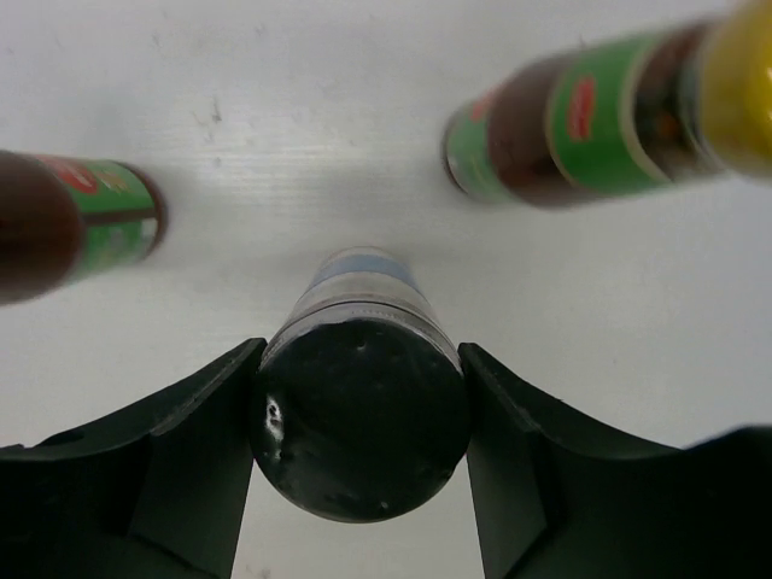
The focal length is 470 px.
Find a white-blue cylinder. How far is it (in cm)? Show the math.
Position in the image: (362, 416)
Opposite edges: (277, 335), (459, 459)
Apparent size = √((459 - 277)² + (459 - 335)²) = 220 px
Real size ≈ 5.4 cm
Distance from the camera = focal length × real size / apparent size = 470 × 5.4 / 220 = 11.5 cm
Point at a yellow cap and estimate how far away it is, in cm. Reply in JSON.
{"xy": [738, 91], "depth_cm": 7.2}
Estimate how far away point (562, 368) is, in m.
0.279
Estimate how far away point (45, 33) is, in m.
0.221
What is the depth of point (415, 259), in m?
0.258
